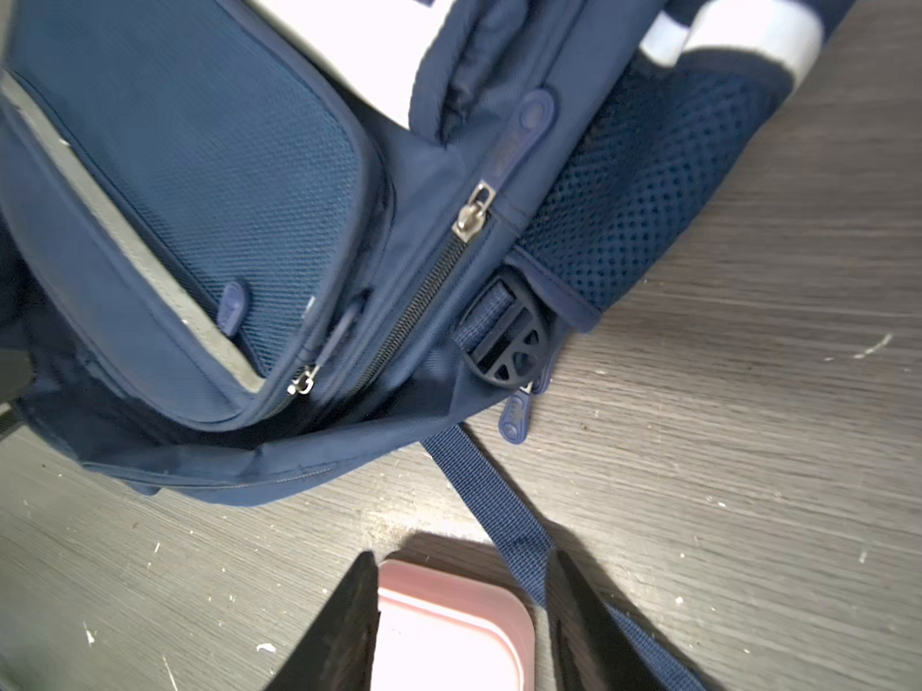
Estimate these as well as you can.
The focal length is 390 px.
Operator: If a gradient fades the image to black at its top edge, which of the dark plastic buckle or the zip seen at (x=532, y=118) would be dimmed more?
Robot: the zip
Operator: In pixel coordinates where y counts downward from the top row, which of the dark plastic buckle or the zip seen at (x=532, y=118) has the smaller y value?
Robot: the zip
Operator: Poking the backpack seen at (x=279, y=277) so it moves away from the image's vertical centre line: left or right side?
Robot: right
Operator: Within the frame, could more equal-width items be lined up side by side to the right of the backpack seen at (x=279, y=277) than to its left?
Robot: yes
